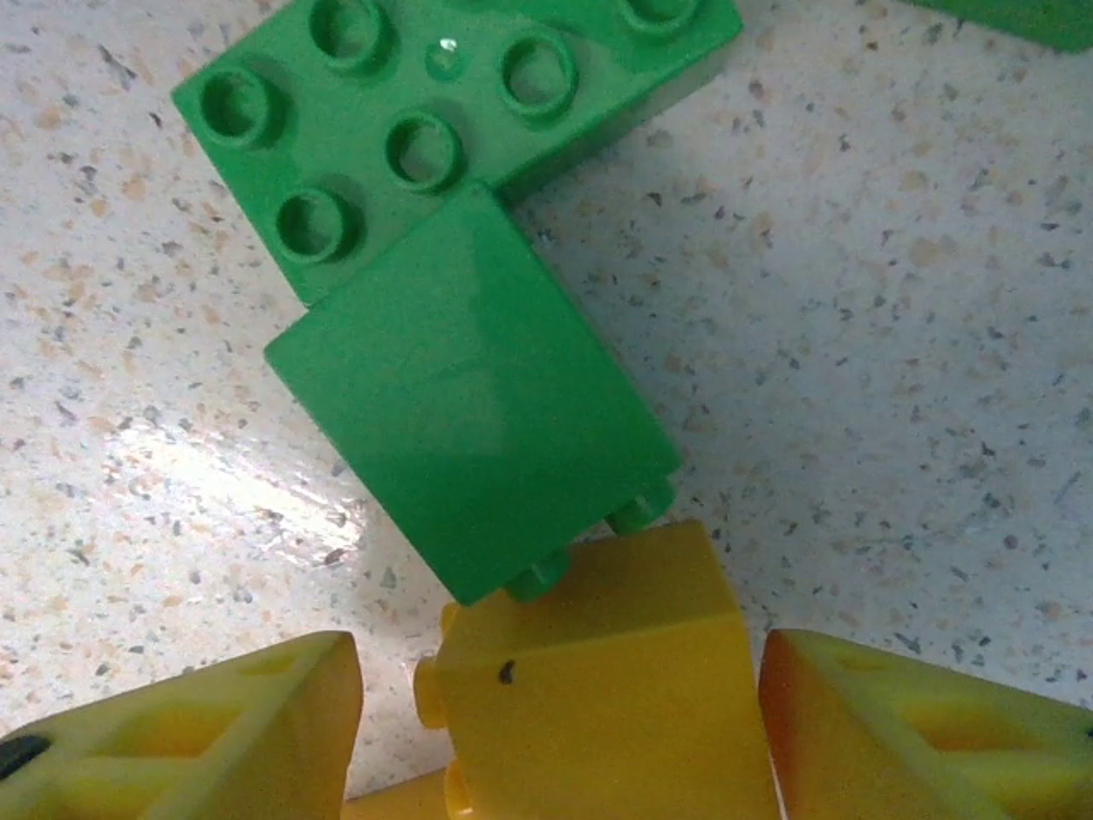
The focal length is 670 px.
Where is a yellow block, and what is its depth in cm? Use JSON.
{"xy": [602, 701], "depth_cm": 8.1}
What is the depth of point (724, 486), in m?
0.107
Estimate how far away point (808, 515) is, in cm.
10.7
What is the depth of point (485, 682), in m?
0.082
